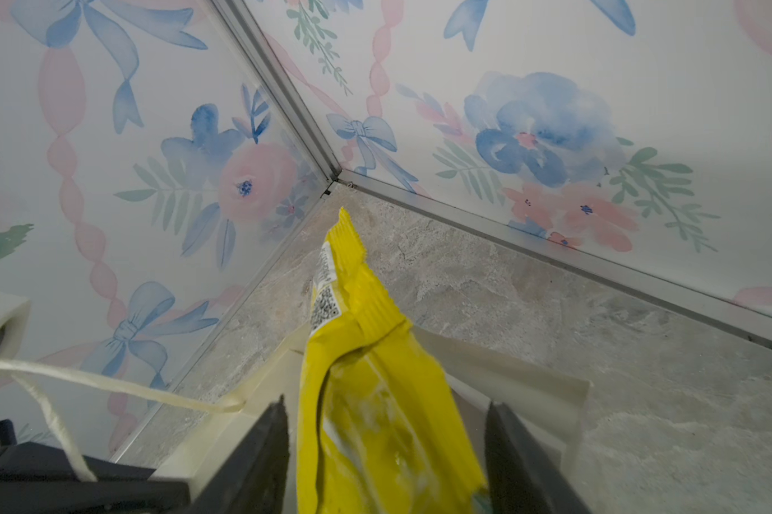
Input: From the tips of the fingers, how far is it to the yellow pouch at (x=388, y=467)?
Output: about 10mm
